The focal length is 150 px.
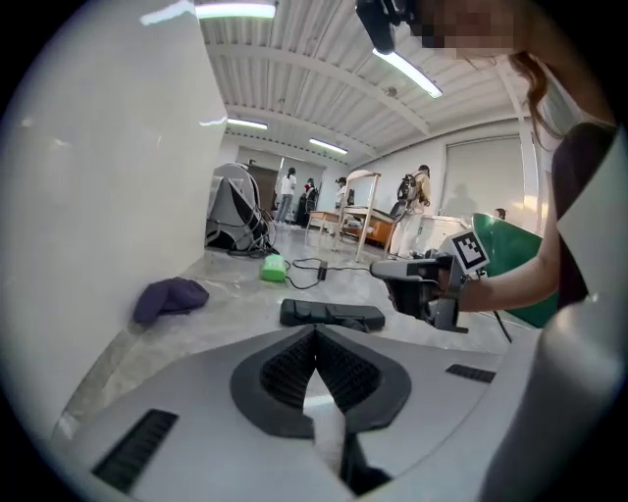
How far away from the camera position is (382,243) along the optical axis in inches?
124.10

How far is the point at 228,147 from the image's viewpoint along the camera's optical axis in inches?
159.64

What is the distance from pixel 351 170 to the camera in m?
5.136

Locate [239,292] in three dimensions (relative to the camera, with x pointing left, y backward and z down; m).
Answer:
(0.196, -0.369, 0.107)

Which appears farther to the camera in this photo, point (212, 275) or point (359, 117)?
point (359, 117)

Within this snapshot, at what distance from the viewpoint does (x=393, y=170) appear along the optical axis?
3.420 m

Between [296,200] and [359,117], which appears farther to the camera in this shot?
[296,200]

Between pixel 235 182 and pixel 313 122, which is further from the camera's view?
pixel 313 122

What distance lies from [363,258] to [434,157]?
10.355ft

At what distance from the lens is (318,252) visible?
1.122m

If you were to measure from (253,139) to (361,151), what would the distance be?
3621mm

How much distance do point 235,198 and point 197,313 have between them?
545mm

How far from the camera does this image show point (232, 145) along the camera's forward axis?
406.3 cm

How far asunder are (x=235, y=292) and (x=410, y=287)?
0.406 metres

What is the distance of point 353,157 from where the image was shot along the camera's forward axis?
4538 millimetres

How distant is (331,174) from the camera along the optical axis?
16.696 ft

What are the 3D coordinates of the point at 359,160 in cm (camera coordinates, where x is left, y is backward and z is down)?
(-165.3, -464.5, -328.9)

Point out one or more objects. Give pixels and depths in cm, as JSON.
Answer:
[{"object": "nozzle", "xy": [332, 315], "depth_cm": 30.3}]
